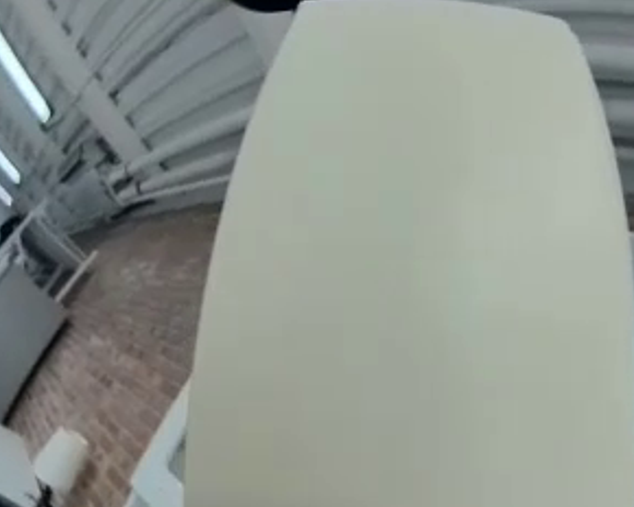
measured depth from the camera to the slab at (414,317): 2.2 inches
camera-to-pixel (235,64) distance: 76.3 inches
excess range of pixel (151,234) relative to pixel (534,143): 94.4 inches
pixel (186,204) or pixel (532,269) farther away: pixel (186,204)
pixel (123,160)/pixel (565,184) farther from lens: pixel (123,160)
